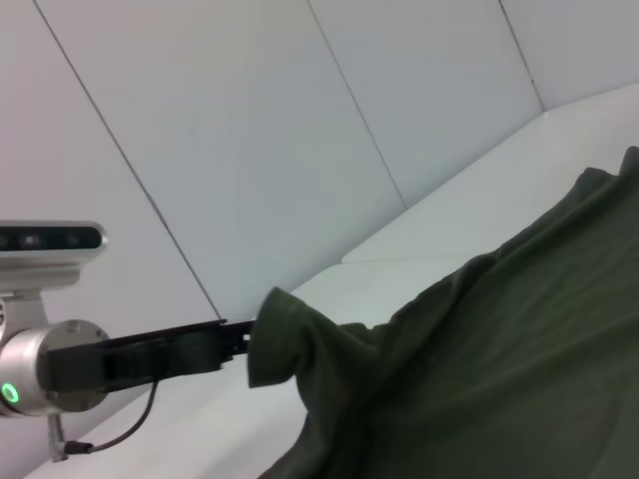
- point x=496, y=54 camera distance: 113.8 centimeters
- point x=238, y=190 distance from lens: 91.6 centimeters
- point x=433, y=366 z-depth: 47.8 centimeters
